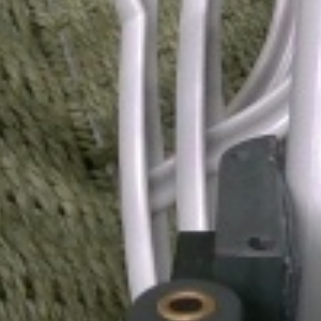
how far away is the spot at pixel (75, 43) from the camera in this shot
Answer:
The depth is 250 millimetres.
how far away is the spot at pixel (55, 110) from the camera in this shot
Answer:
The depth is 233 millimetres.
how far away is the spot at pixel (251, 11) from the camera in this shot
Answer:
The depth is 225 millimetres.
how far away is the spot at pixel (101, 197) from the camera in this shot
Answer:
The depth is 232 millimetres.
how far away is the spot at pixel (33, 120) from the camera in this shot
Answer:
The depth is 214 millimetres.
